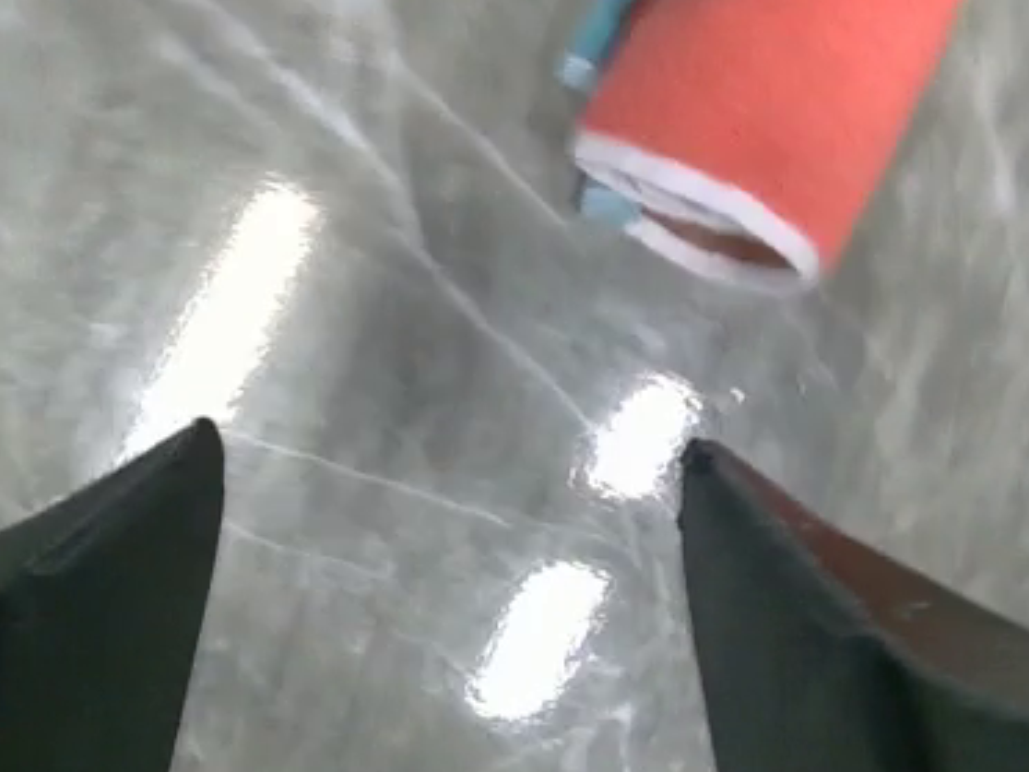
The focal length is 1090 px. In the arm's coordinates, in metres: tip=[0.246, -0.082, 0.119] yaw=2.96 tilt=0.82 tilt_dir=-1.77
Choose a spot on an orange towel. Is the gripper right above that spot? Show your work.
Orange towel: at (753, 103)
Spot straight below the gripper: (466, 373)
Error right in the picture ≈ 0.055 m
Error up in the picture ≈ 0.058 m
Picture right, in the arm's axes = (cos(yaw), sin(yaw)) = (cos(2.96), sin(2.96)) = (-0.984, 0.181)
Picture up, in the arm's axes = (-sin(yaw), cos(yaw)) = (-0.181, -0.984)
Move = error right × picture right + error up × picture up = 0.055 × (-0.984, 0.181) + 0.058 × (-0.181, -0.984) = (-0.065, -0.047) m
Target = tip + move = (0.246, -0.082) + (-0.065, -0.047) = (0.181, -0.129) m
Distance to move = √((-0.065)² + (-0.047)²) = 0.080 m
Lined up (within 0.02 m)? 0.080 ≥ 0.02, so no
